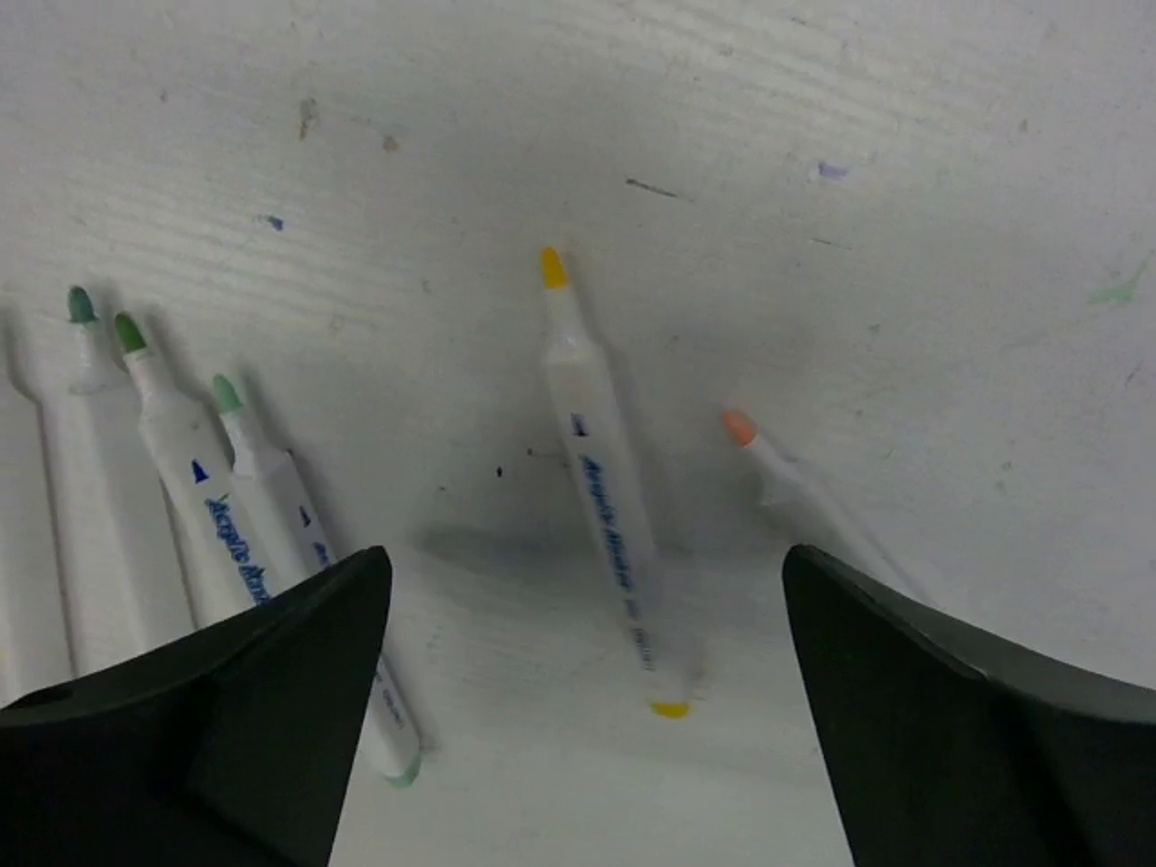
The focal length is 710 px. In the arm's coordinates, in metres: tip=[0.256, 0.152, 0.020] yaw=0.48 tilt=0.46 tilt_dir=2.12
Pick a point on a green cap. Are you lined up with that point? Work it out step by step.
Green cap: pixel (130, 338)
Where the gripper would land: (587, 508)
Offset right in the picture ≈ -0.092 m
Offset up in the picture ≈ 0.039 m
Picture right, in the arm's axes = (cos(yaw), sin(yaw)) = (cos(0.48), sin(0.48)) = (0.887, 0.462)
Picture up, in the arm's axes = (-sin(yaw), cos(yaw)) = (-0.462, 0.887)
Move = offset right * picture right + offset up * picture up = -0.092 * (0.887, 0.462) + 0.039 * (-0.462, 0.887) = (-0.100, -0.008) m
New position = tip + move = (0.256, 0.152) + (-0.100, -0.008) = (0.156, 0.144) m
Distance to move = sqrt((-0.100)^2 + (-0.008)^2) = 0.100 m
Lined up (within 0.02 m)? 0.100 >= 0.02, so no
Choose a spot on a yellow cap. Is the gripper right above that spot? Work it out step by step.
Yellow cap: pixel (555, 279)
Where the gripper would land: (587, 508)
Offset right in the picture ≈ -0.006 m
Offset up in the picture ≈ 0.051 m
Picture right, in the arm's axes = (cos(yaw), sin(yaw)) = (cos(0.48), sin(0.48)) = (0.887, 0.462)
Picture up, in the arm's axes = (-sin(yaw), cos(yaw)) = (-0.462, 0.887)
Move = offset right * picture right + offset up * picture up = -0.006 * (0.887, 0.462) + 0.051 * (-0.462, 0.887) = (-0.029, 0.042) m
New position = tip + move = (0.256, 0.152) + (-0.029, 0.042) = (0.227, 0.194) m
Distance to move = sqrt((-0.029)^2 + 0.042^2) = 0.051 m
Lined up (within 0.02 m)? 0.051 >= 0.02, so no
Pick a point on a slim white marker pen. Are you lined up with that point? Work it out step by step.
Slim white marker pen: pixel (186, 450)
Where the gripper would land: (587, 508)
Offset right in the picture ≈ -0.088 m
Offset up in the picture ≈ 0.013 m
Picture right, in the arm's axes = (cos(yaw), sin(yaw)) = (cos(0.48), sin(0.48)) = (0.887, 0.462)
Picture up, in the arm's axes = (-sin(yaw), cos(yaw)) = (-0.462, 0.887)
Move = offset right * picture right + offset up * picture up = -0.088 * (0.887, 0.462) + 0.013 * (-0.462, 0.887) = (-0.084, -0.029) m
New position = tip + move = (0.256, 0.152) + (-0.084, -0.029) = (0.172, 0.123) m
Distance to move = sqrt((-0.084)^2 + (-0.029)^2) = 0.089 m
Lined up (within 0.02 m)? 0.089 >= 0.02, so no
